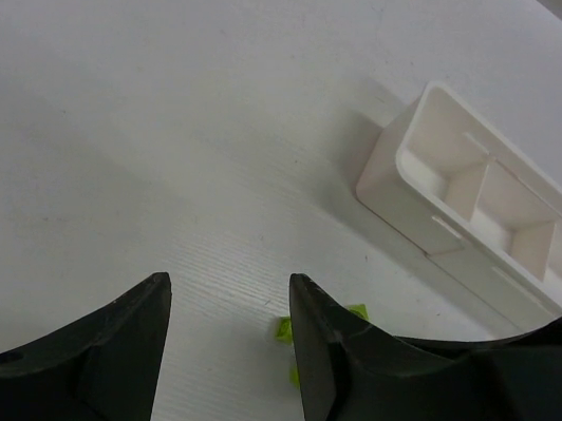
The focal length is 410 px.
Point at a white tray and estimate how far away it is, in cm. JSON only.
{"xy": [445, 178], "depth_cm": 36.6}
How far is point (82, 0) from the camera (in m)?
0.279
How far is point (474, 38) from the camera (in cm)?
43.7
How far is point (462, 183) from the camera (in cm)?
34.9
